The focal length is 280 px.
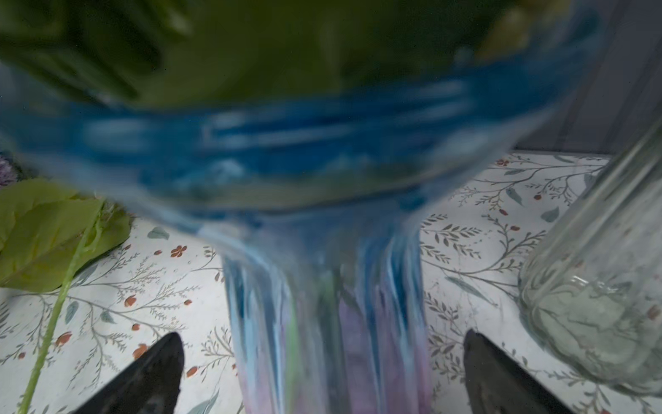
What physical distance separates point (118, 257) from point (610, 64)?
62.4 cm

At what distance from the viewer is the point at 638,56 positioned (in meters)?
0.34

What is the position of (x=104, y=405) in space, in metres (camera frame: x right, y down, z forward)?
(-0.051, 0.042, 0.065)

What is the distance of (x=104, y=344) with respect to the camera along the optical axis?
0.24 m

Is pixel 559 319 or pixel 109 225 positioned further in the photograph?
pixel 109 225

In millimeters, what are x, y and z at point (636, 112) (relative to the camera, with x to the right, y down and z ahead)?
(402, -117, 376)

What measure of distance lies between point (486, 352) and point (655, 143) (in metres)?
0.14

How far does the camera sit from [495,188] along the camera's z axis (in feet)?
1.15

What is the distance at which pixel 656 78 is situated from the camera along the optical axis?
348mm

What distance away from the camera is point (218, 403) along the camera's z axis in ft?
0.68

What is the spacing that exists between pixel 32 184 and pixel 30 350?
0.583ft

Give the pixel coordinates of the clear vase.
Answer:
[636, 269]

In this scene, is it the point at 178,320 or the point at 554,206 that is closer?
the point at 178,320

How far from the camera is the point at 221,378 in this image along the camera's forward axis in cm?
22.0

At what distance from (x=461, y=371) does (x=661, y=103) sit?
0.43m

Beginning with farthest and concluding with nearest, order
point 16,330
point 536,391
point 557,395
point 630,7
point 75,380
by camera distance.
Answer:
point 630,7 > point 16,330 > point 75,380 > point 557,395 > point 536,391

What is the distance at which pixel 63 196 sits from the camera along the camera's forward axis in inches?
13.10

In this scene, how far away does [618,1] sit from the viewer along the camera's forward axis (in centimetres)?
31.2
